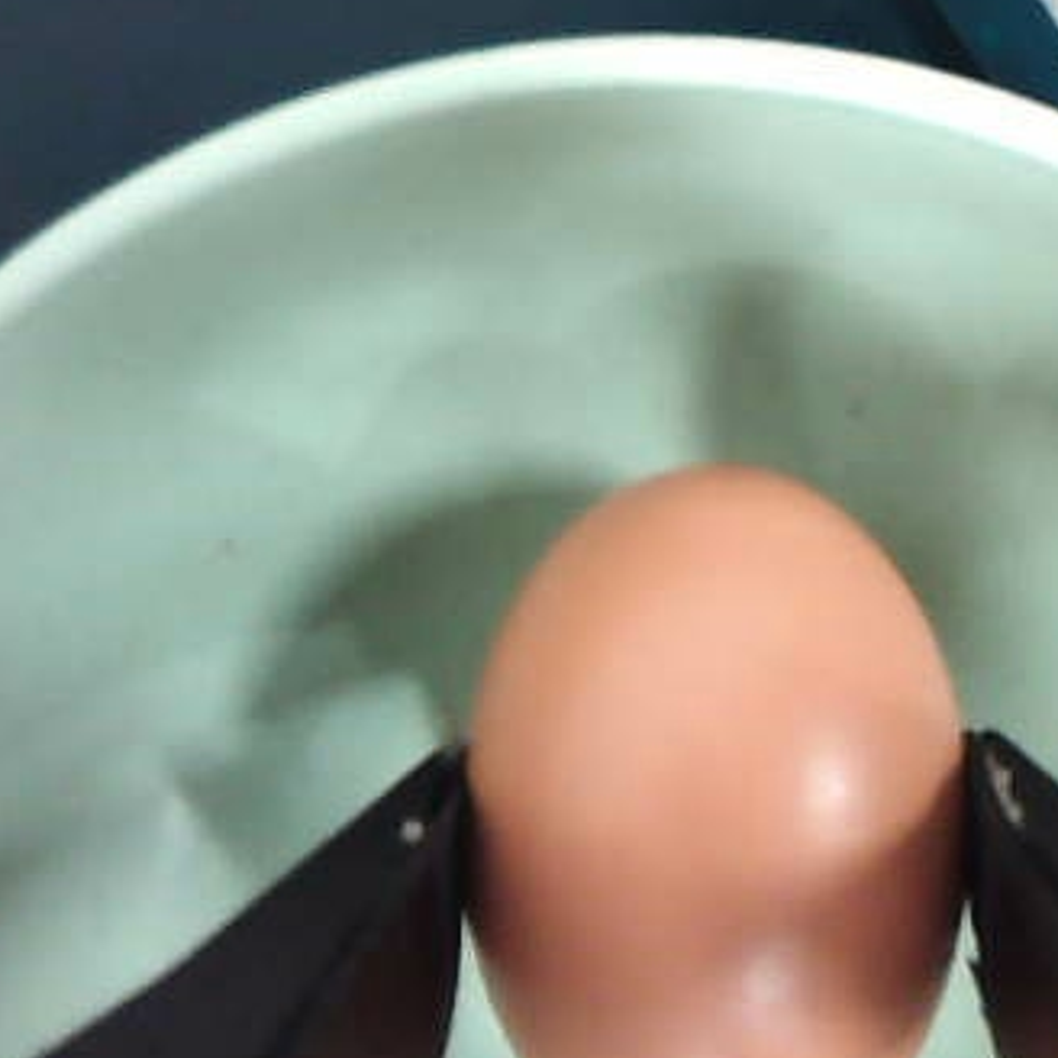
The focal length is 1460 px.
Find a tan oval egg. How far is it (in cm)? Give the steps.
Position in the image: (714, 756)
Edge pixels: (479, 828), (956, 828)
Span in pixels = 956 - 479 = 477 px
Actual span ~ 3.8 cm
Depth = focal length * actual span / span in pixels = 1460 * 3.8 / 477 = 11.6 cm
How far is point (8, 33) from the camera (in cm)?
14.9
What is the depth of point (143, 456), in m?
0.116
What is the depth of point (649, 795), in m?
0.109
